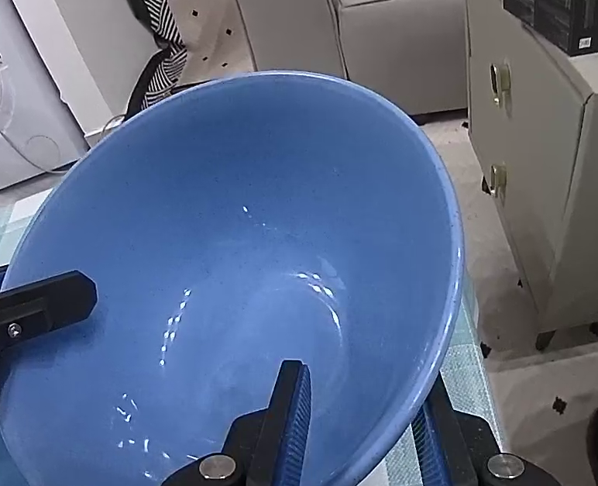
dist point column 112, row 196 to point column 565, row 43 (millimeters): 362
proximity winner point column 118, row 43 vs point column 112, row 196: point column 112, row 196
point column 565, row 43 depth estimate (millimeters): 328
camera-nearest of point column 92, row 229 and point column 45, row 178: point column 92, row 229
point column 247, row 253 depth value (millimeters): 204
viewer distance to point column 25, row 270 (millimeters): 164
